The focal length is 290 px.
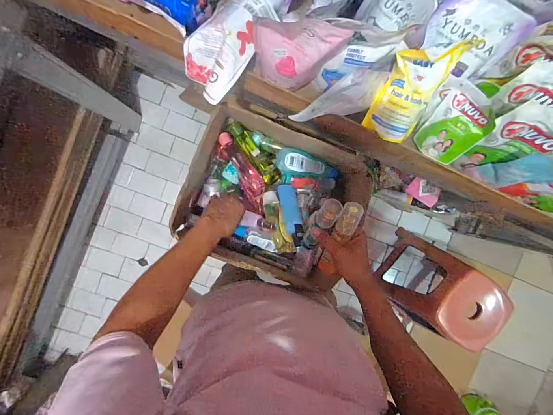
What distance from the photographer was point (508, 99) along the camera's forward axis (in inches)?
18.73

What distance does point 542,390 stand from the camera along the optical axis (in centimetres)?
159.6

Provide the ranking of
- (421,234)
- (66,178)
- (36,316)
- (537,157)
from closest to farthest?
(537,157) → (66,178) → (36,316) → (421,234)

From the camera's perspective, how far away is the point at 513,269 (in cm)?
159.2

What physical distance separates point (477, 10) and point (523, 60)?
11.4 cm

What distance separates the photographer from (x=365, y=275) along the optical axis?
527 mm

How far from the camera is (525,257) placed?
4.959ft

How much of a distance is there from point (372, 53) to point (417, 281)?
126.5 centimetres

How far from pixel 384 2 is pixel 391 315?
491 millimetres

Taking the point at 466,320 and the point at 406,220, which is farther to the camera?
the point at 406,220

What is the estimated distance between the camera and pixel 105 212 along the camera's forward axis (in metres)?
1.271

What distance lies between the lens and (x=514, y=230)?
1003mm

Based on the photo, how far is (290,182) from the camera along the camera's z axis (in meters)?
0.705

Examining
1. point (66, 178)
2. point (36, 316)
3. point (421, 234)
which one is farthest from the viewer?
point (421, 234)

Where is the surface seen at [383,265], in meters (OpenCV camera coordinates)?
(0.488, 0.265, 1.347)

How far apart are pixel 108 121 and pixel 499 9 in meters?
1.162

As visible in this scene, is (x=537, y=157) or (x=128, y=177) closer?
(x=537, y=157)

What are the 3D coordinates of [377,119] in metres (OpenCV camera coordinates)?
(0.185, -0.161, 0.537)

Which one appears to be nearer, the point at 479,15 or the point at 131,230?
the point at 479,15

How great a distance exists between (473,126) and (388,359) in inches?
16.44

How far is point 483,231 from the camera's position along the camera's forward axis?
126.5 cm

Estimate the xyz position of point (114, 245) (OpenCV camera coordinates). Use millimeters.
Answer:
(-718, 167, 1308)

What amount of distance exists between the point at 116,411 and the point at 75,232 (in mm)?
1110
